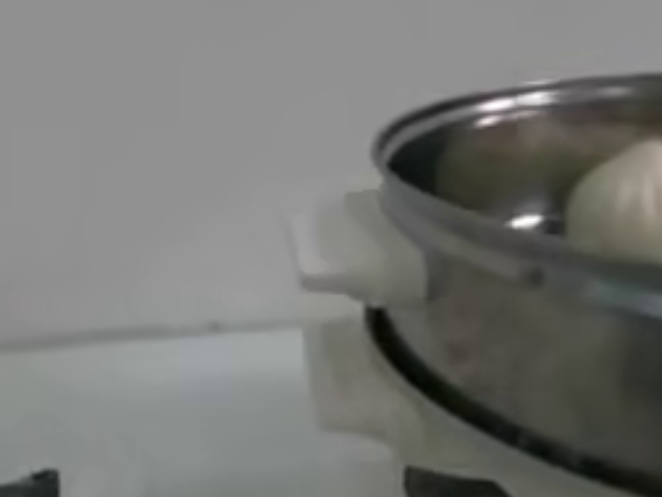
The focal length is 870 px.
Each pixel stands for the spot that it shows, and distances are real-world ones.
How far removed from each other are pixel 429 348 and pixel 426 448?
1.53 inches

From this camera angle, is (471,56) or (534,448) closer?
(534,448)

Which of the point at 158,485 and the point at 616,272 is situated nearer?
the point at 616,272

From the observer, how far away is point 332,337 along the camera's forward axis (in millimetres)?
393

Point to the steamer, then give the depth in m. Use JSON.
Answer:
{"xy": [655, 356], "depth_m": 0.252}

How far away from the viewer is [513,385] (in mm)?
289

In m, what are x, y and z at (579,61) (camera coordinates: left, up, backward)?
(-0.179, 0.137, -0.681)

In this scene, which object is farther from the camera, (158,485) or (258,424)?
(258,424)

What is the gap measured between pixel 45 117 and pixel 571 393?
18.56 inches

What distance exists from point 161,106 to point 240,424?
0.24 meters

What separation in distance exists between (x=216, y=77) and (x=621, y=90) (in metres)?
0.29

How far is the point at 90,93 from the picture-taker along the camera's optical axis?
62.2 cm

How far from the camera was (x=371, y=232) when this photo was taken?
0.33m

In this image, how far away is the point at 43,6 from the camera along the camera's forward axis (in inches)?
23.49

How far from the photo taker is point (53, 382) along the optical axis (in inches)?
24.45

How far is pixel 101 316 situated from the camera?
2.235 feet

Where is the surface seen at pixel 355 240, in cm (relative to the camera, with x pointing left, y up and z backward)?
(-0.8, 0.3, -33.1)

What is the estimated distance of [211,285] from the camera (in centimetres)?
69.0
